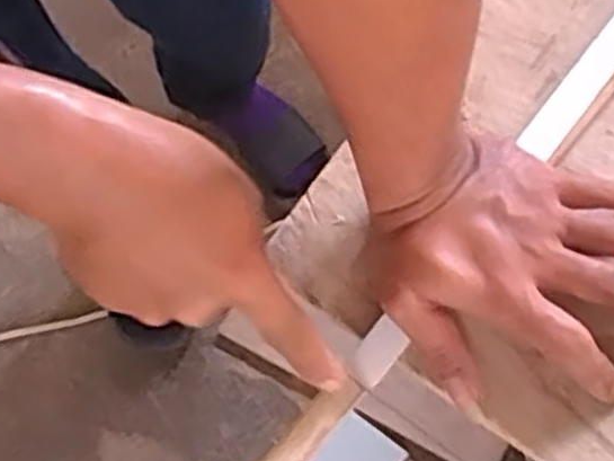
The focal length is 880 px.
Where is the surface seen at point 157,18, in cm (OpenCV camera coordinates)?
(-13.5, -19.1, 83.9)

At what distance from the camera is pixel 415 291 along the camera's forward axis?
0.438 m

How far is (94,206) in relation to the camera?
0.383 m

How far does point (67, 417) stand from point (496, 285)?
0.915 metres

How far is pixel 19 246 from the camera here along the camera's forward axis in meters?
1.313

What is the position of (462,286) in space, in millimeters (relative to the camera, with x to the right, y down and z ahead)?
(77, 28, 432)

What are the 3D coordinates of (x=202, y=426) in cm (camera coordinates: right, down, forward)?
(-13.9, 26.4, 117.7)

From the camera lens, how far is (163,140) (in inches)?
15.42

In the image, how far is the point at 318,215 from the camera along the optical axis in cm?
50.0

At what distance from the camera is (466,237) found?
439 millimetres

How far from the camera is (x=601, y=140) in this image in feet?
1.602

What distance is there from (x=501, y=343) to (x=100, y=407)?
0.865 meters

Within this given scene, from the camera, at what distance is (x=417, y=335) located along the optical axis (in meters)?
0.444

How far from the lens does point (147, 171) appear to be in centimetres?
38.3

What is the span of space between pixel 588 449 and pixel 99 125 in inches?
11.03

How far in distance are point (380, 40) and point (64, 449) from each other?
39.68 inches

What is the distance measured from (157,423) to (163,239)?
33.68 inches
